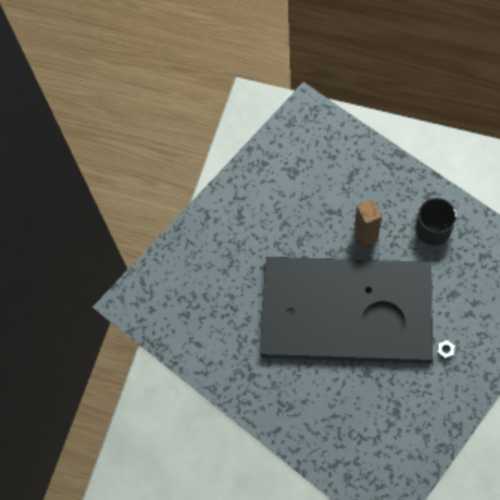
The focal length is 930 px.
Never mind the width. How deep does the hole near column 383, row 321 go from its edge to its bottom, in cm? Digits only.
0.9
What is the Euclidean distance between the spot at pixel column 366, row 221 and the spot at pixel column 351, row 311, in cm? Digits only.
9.8
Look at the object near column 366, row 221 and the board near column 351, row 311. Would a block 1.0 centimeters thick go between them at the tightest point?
yes
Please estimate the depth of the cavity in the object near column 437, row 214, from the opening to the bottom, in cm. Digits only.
3.6
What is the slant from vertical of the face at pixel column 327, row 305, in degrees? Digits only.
90
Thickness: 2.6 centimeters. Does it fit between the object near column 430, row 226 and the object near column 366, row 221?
yes
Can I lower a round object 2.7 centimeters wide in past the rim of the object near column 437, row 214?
yes
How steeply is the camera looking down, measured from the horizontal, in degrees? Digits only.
67
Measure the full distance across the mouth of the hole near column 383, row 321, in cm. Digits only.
4.7
